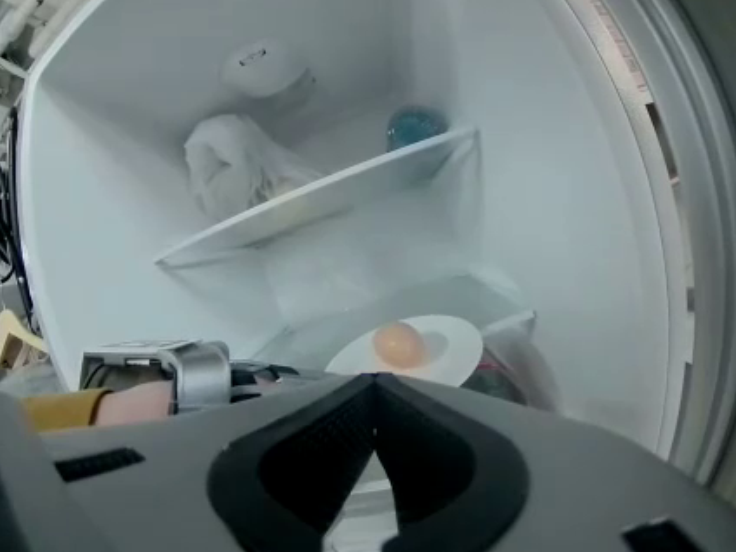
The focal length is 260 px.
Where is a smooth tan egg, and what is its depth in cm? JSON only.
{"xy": [400, 344], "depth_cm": 22.6}
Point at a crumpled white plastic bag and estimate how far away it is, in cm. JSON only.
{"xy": [236, 162], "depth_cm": 35.6}
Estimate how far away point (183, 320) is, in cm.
29.6
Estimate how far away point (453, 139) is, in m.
0.249
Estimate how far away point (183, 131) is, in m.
0.343
